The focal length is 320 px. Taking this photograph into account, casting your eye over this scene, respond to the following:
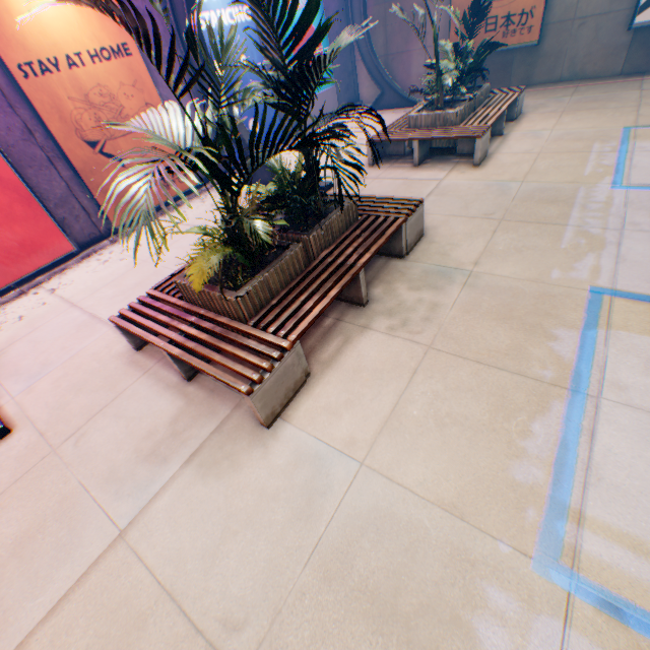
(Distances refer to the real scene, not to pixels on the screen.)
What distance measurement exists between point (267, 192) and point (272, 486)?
350 centimetres

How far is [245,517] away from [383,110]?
14381 mm

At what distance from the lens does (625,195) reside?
16.4ft

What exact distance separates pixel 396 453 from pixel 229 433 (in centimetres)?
166

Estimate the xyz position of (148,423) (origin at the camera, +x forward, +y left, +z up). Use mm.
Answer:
(3580, 1941, -1080)

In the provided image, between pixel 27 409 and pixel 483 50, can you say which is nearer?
pixel 27 409

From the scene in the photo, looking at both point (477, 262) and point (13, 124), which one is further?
point (13, 124)

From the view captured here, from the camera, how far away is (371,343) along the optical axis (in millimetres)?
3787

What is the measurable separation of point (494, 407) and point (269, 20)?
4277 mm

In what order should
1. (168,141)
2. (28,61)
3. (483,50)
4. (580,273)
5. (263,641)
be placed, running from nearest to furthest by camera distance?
1. (263,641)
2. (168,141)
3. (580,273)
4. (28,61)
5. (483,50)

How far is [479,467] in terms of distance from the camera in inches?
102

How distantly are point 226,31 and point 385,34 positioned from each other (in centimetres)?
684

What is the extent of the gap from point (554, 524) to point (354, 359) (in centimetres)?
213

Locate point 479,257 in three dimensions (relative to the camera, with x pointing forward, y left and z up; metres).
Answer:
(4.59, -2.19, 0.95)

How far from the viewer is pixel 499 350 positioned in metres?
3.36

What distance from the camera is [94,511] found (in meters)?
2.95

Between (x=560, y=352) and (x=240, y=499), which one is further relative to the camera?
(x=560, y=352)

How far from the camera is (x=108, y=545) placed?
2.71 metres

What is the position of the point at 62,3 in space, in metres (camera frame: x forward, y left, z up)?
(2.05, 1.66, 2.03)

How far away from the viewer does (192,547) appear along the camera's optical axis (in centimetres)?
256

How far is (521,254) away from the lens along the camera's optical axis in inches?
175

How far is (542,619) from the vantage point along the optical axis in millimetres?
1909

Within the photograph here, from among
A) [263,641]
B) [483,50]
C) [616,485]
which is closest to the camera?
[263,641]
